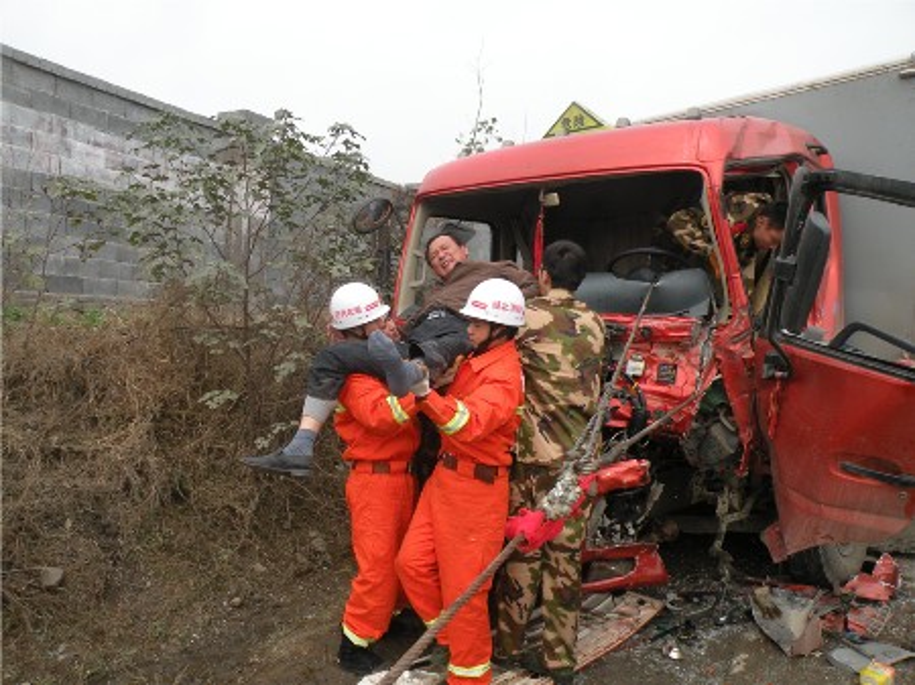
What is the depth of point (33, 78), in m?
4.645
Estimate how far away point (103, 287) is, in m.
5.234
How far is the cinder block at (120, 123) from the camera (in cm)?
528.1
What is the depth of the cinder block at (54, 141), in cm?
480.1
